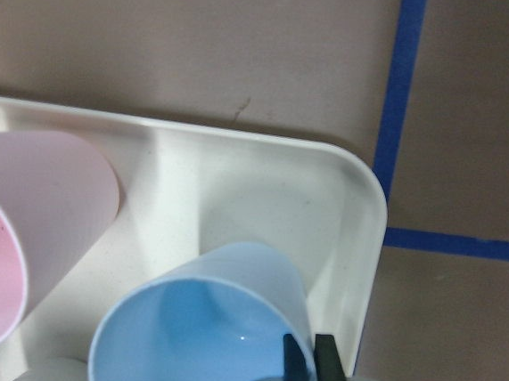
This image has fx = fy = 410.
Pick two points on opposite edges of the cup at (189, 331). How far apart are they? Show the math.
Physical size ≈ 7.8 cm
Opposite edges: (92, 343), (307, 317)
Size in pixels = sqrt((307 - 92)^2 + (343 - 317)^2) = 217 px
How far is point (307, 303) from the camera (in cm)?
21.3
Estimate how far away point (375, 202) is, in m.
0.19
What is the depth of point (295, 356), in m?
0.14
